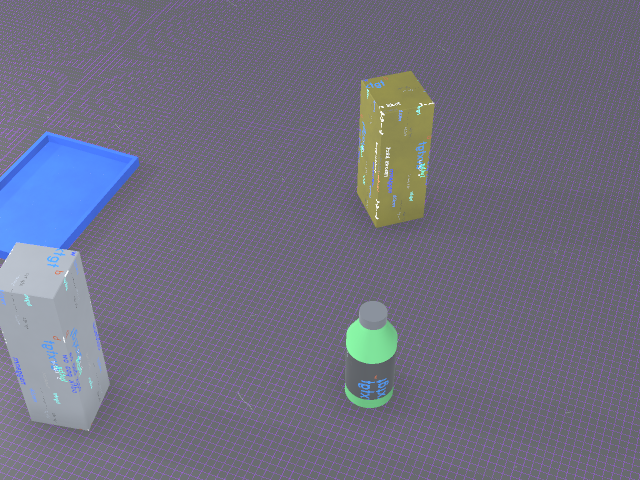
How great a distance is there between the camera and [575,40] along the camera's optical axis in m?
1.676

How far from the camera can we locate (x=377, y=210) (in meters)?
1.316

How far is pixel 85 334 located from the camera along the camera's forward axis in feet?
3.439

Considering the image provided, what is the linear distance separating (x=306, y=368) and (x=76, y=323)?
0.283 metres

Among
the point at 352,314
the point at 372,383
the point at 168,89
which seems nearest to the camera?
the point at 372,383

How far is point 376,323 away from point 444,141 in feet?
1.664

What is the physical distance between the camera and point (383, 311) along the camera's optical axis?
1.053 metres

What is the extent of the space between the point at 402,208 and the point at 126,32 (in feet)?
2.128

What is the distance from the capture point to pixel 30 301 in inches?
37.85

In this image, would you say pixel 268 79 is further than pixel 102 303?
Yes

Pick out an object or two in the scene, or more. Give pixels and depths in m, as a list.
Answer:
- box [394, 147]: 1.251 m

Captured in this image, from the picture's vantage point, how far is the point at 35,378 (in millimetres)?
1050

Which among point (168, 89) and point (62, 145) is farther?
point (168, 89)

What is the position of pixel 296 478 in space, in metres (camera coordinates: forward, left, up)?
(1.057, 0.025, -0.254)

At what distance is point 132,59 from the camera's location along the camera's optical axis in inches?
64.25

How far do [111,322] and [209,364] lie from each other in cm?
14.1

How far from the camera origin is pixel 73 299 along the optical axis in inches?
39.44

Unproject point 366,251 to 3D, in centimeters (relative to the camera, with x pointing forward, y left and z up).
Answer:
(130.7, -6.1, -1.5)
